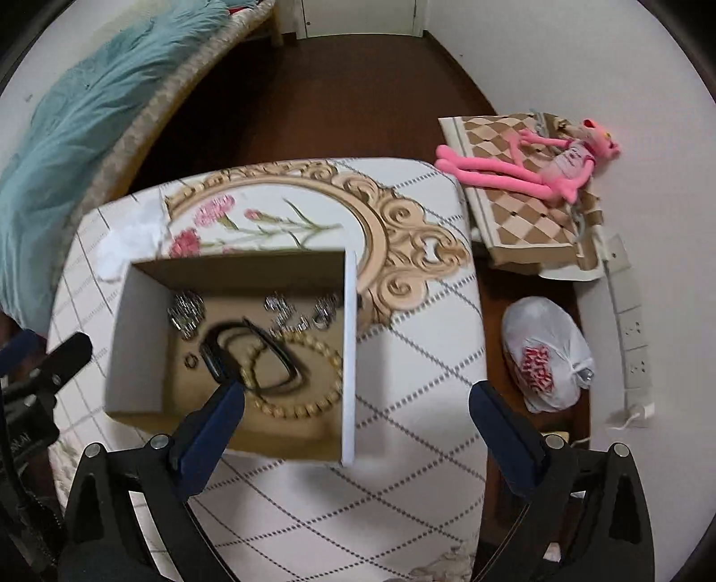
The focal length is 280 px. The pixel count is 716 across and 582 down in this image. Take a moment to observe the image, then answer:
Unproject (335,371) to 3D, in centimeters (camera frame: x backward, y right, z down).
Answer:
(-20.2, -1.5, 5.0)

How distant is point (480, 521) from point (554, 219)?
0.635 m

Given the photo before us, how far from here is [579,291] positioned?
0.580 meters

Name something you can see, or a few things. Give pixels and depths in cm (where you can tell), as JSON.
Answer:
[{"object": "beige bead bracelet", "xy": [313, 371]}, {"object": "open white cardboard box", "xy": [349, 353], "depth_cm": 13.8}, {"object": "black band", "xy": [250, 353]}, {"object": "white plastic bag", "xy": [543, 353], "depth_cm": 47.4}, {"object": "small dark ring", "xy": [191, 359]}, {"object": "pink plush toy", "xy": [537, 165], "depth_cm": 55.7}]

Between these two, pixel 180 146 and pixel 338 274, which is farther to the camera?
pixel 180 146

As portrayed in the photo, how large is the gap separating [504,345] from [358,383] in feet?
1.748

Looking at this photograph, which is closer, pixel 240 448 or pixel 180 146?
pixel 240 448

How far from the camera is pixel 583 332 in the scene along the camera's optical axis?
0.564 metres

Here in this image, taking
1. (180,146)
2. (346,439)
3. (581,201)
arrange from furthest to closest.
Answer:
1. (180,146)
2. (581,201)
3. (346,439)

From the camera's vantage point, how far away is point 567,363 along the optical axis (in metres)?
0.453

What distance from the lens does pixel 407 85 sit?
1.009m

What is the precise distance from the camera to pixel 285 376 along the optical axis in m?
0.202

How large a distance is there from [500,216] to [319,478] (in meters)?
0.579

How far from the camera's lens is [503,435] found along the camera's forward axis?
78mm

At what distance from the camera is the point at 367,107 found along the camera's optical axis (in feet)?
3.077

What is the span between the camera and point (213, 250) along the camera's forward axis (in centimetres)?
24.0

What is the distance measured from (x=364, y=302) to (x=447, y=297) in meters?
0.069

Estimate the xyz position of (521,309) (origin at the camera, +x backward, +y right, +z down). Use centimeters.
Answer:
(-59.2, 40.5, 1.1)
